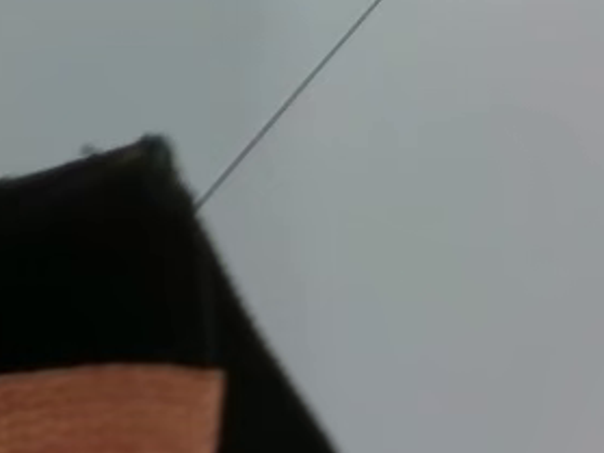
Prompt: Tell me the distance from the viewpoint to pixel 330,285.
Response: Pixel 330,285 sits about 643mm away.

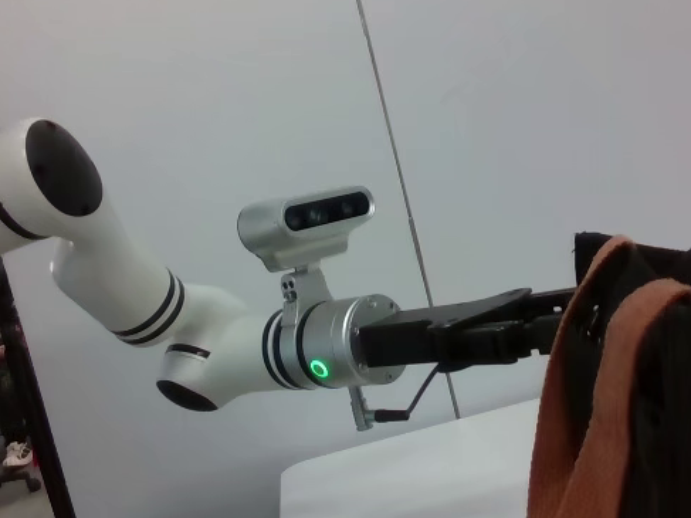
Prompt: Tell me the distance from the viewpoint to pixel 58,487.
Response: Pixel 58,487 sits about 856mm away.

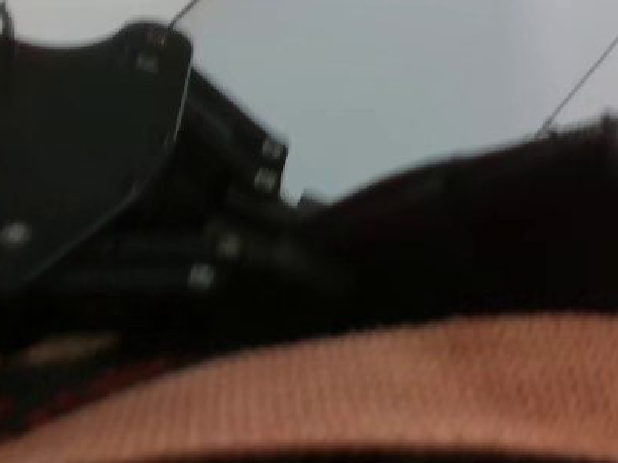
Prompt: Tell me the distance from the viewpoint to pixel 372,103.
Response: Pixel 372,103 sits about 732mm away.

